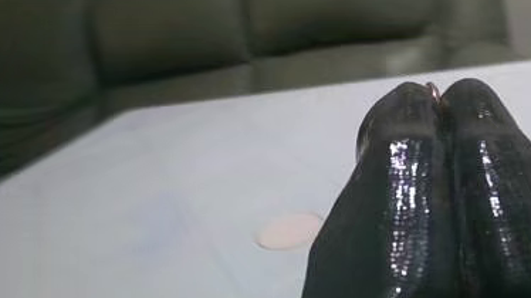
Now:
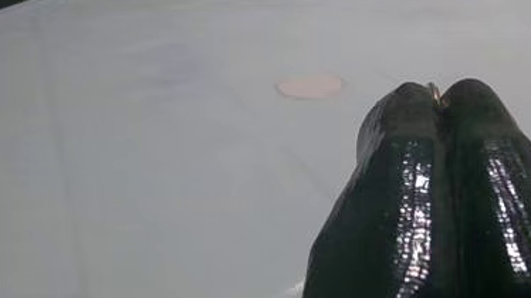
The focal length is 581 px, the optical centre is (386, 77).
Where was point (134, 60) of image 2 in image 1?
[123, 222]
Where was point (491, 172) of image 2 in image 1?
on the gripper
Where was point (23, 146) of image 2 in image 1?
out of view
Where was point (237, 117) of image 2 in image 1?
[213, 281]
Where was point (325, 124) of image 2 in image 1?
[299, 278]
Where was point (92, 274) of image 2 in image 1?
out of view
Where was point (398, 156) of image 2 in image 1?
on the gripper
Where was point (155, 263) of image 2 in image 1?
out of view
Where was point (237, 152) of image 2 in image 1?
out of view
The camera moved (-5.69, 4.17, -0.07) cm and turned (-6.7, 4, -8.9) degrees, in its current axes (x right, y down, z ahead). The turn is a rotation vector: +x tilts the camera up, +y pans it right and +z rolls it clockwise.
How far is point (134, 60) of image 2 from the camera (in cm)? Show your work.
Same point in image 1: (123, 222)
Lens distortion: small
Without the rotation = (123, 222) rotated by (6.7, -4, 8.9) degrees = (63, 110)
Shift in x = 63 − 134 = -71 px
Pixels from centre = 63 − 386 = -323 px
Depth = (focal length × move right − pixels from centre × move ahead) ÷ shift = (581 × (-5.69) − (-323) × (-0.07)) ÷ (-71) = (-3305.89 − 22.61) ÷ (-71) = -3328.5 ÷ (-71) = 46.9 cm
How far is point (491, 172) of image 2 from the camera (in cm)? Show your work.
Same point in image 1: it moves with the camera, so can't triangulate
Depth ≈ 6.8 cm
